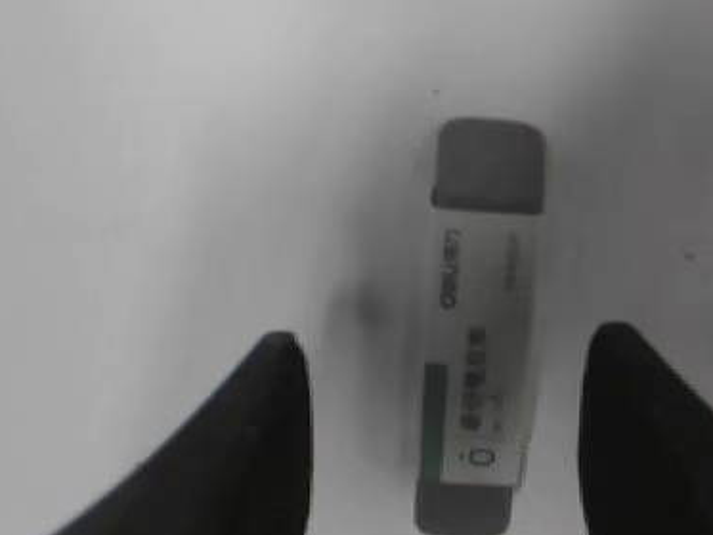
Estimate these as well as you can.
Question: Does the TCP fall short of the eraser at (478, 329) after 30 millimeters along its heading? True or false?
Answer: false

